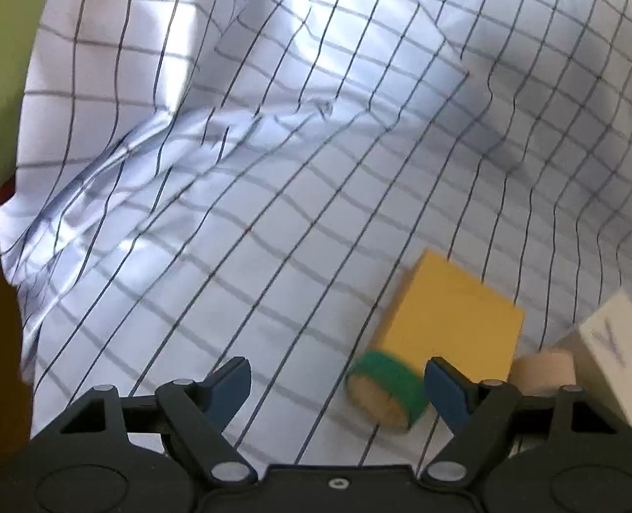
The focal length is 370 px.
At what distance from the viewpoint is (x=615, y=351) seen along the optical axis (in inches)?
7.36

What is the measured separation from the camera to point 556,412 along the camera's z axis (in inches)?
2.69

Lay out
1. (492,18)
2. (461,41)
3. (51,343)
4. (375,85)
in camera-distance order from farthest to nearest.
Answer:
(375,85)
(461,41)
(492,18)
(51,343)

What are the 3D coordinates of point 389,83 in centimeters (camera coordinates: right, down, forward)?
(6.9, -17.2, 32.8)

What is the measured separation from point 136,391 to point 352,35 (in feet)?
1.084

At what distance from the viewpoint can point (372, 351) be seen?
0.621 feet

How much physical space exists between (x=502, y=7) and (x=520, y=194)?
0.196 m

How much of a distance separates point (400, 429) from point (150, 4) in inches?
12.27

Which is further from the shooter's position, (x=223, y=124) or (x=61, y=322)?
(x=223, y=124)

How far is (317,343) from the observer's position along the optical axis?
21.4 cm

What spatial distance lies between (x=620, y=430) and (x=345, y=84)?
0.361m

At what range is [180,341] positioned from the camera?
201mm

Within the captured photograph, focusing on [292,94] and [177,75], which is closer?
[177,75]

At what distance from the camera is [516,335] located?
0.205 m

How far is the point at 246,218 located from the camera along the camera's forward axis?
24.5 centimetres

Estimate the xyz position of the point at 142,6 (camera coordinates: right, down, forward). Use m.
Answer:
(-0.116, -0.165, 0.180)

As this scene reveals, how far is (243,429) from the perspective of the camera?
18.2cm

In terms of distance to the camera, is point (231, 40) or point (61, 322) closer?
point (61, 322)

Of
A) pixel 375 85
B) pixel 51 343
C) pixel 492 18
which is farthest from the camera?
pixel 375 85

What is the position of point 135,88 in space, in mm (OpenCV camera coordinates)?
(-119, -110, 201)

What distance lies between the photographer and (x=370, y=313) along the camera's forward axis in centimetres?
23.2

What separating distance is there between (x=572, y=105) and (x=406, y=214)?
0.213 meters

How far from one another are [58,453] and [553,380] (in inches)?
9.35
